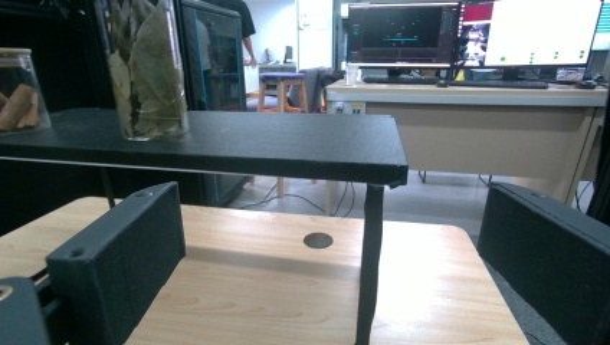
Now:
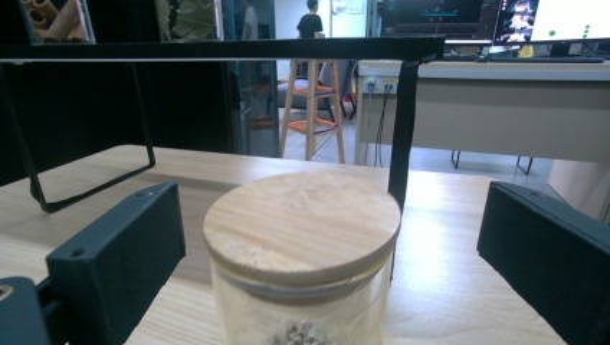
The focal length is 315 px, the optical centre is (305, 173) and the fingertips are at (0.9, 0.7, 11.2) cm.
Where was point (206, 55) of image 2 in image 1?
[172, 166]
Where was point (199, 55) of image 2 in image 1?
[164, 165]
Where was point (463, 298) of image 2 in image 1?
out of view
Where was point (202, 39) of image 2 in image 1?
[166, 136]
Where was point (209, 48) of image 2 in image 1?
[176, 159]
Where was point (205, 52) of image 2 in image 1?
[171, 163]
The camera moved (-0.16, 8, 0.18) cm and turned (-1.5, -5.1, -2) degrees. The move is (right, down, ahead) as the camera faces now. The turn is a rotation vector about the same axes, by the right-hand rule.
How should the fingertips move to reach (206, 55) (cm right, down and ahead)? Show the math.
In image 1: (172, 166)
Lens distortion: small
Without the rotation = (172, 166) rotated by (1.5, 5.1, 2) degrees = (204, 154)
Parallax in y = 154 - 55 = 99 px
Pixels from centre = 154 - 173 = -19 px
Depth = (focal length * move down - pixels from centre * move ahead) / parallax = (315 * 8 - (-19) * 0.18) / 99 = (2520 - (-3.42)) / 99 = 2523.42 / 99 = 25.5 cm
Right of the camera = (x - centre x) * depth / focal length = (206 - 305) * 25.5 / 315 = -8.0 cm
Down from the camera = (y - centre y) * depth / focal length = (55 - 173) * 25.5 / 315 = -9.6 cm
From the fingertips = (right, down, depth) - fingertips = (-8.0, -9.6, 25.5) - (0.9, 0.7, 11.2) = (-8.9, -10.3, 14.3) cm
Between the fingers? no
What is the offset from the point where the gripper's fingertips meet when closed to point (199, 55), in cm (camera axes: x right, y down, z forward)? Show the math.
In image 1: (164, 165)
Lens distortion: small
Without the rotation = (164, 165) rotated by (1.5, 5.1, 2) degrees = (197, 153)
Parallax in y = 153 - 55 = 98 px
Pixels from centre = 153 - 173 = -20 px
Depth = (focal length * move down - pixels from centre * move ahead) / parallax = (315 * 8 - (-20) * 0.18) / 98 = (2520 - (-3.6)) / 98 = 2523.6 / 98 = 25.8 cm
Right of the camera = (x - centre x) * depth / focal length = (199 - 305) * 25.8 / 315 = -8.7 cm
Down from the camera = (y - centre y) * depth / focal length = (55 - 173) * 25.8 / 315 = -9.7 cm
From the fingertips = (right, down, depth) - fingertips = (-8.7, -9.7, 25.8) - (0.9, 0.7, 11.2) = (-9.6, -10.4, 14.6) cm
Between the fingers? no
